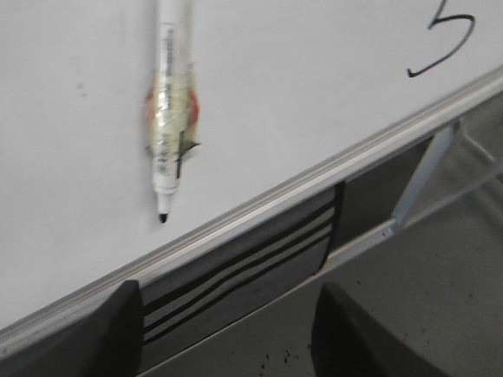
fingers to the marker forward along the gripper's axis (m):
0.132
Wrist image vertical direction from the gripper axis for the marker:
up
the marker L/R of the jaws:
left
